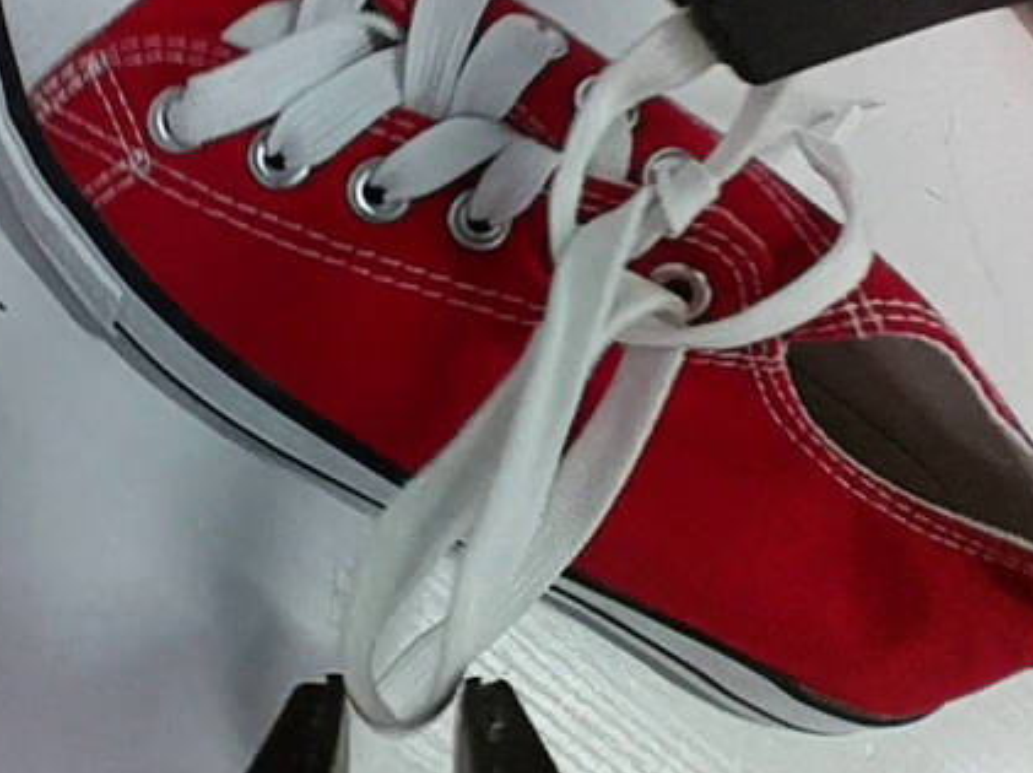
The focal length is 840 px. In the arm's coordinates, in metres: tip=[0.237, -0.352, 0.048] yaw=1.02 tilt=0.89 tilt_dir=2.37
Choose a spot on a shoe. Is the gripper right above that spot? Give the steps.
Shoe: pixel (327, 180)
Going straight down, the gripper lands at: (349, 687)
Offset right in the image ≈ -0.012 m
Offset up in the image ≈ 0.076 m
Image right, in the arm's axes = (cos(yaw), sin(yaw)) = (cos(1.02), sin(1.02)) = (0.523, 0.852)
Image up, in the arm's axes = (-sin(yaw), cos(yaw)) = (-0.852, 0.523)
Move = offset right · image right + offset up · image up = -0.012 · (0.523, 0.852) + 0.076 · (-0.852, 0.523) = (-0.071, 0.030) m
New position = tip + move = (0.237, -0.352) + (-0.071, 0.030) = (0.166, -0.322) m
Length of the move = √((-0.071)² + 0.030²) = 0.077 m
Lined up (within 0.02 m)? 0.077 ≥ 0.02, so no
